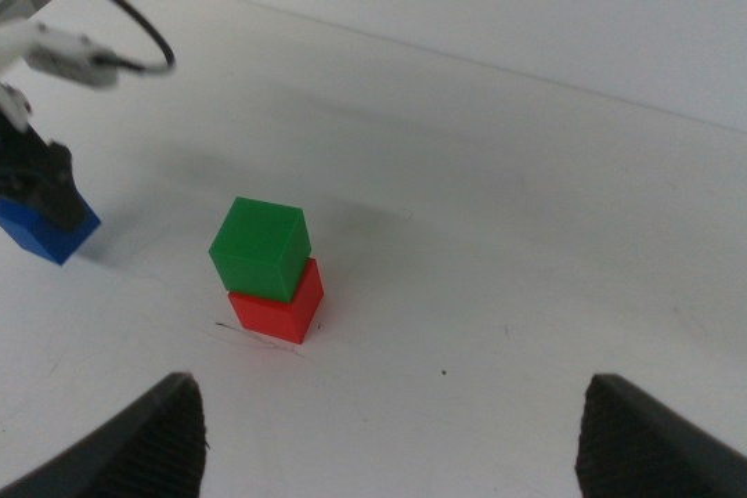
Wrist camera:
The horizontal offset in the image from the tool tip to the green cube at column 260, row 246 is 71 mm to the left.
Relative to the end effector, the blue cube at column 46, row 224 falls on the left.
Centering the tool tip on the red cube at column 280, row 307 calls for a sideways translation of 63 mm to the left.
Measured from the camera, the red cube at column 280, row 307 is 445 mm away.
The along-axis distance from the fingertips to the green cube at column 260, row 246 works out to 285 mm.
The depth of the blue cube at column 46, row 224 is 481 mm.
